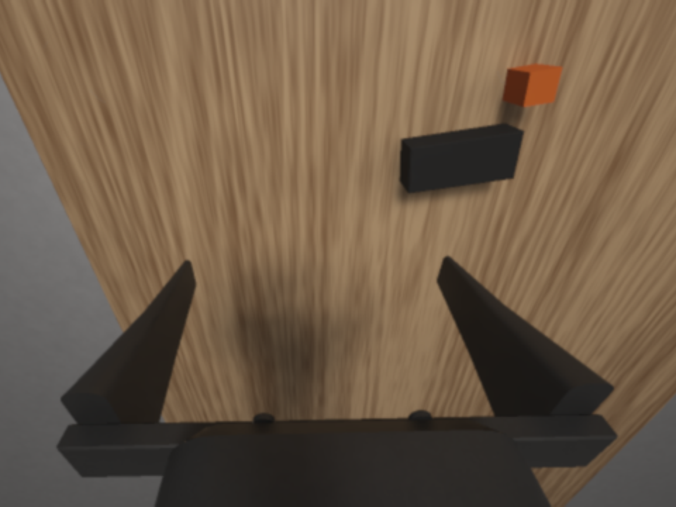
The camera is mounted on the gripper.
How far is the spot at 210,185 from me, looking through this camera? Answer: Looks like 24.9 centimetres.
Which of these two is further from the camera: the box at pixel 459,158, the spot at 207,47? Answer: Probably the box at pixel 459,158.
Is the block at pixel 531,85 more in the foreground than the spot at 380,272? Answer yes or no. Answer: yes
